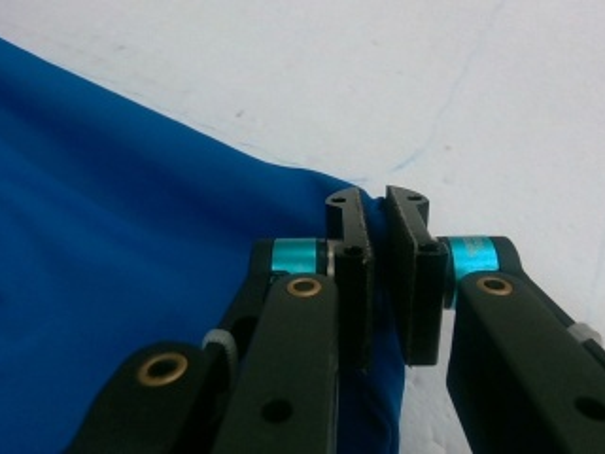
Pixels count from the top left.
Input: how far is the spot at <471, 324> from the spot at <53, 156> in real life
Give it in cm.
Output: 16.3
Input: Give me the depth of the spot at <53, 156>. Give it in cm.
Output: 16.4
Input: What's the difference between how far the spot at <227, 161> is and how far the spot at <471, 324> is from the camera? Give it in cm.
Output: 7.4
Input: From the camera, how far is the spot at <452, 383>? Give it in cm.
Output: 7.5
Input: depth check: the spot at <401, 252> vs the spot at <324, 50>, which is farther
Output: spot at <324, 50>
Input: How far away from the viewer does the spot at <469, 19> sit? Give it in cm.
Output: 20.0
